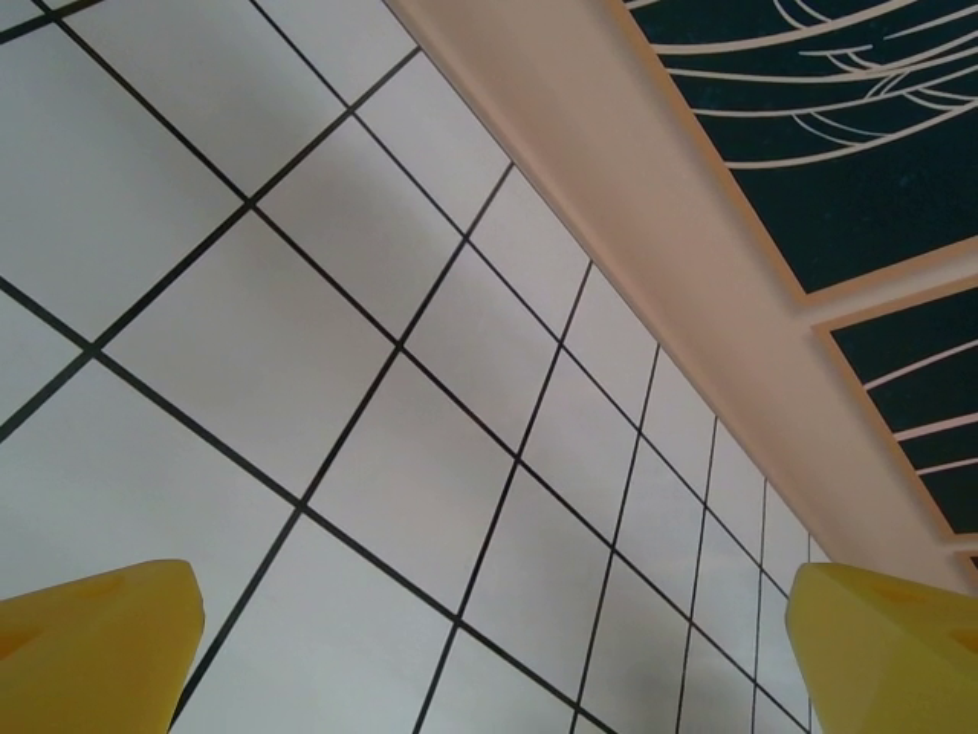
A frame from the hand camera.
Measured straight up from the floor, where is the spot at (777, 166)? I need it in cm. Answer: Roughly 14.0 cm
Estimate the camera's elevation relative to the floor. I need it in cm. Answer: Roughly 24.3 cm
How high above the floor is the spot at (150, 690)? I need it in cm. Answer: Roughly 14.7 cm
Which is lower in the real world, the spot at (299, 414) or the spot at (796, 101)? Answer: The spot at (299, 414)
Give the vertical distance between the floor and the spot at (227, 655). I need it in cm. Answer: Roughly 0.0 cm
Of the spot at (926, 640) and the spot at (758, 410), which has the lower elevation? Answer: The spot at (758, 410)
